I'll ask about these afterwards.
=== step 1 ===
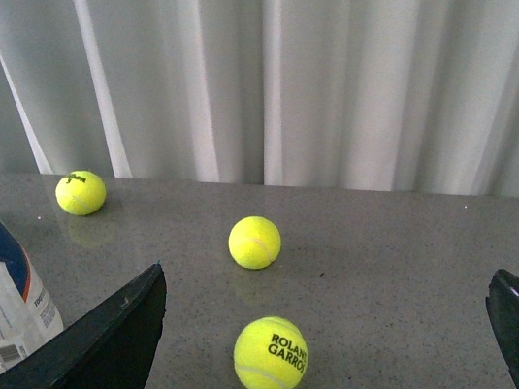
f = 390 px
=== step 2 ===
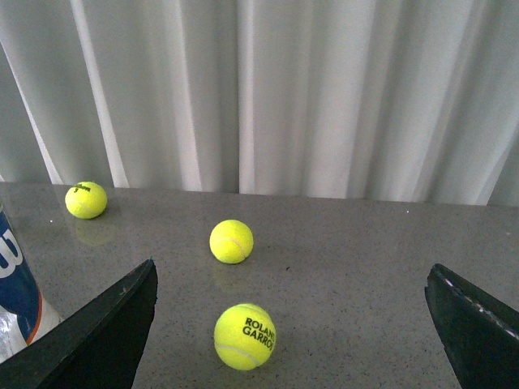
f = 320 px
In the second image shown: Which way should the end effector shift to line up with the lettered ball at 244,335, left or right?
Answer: left
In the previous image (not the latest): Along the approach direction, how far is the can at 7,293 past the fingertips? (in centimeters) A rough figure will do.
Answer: roughly 12 centimetres
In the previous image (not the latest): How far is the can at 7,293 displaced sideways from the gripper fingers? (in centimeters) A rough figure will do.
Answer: 21 centimetres to the left
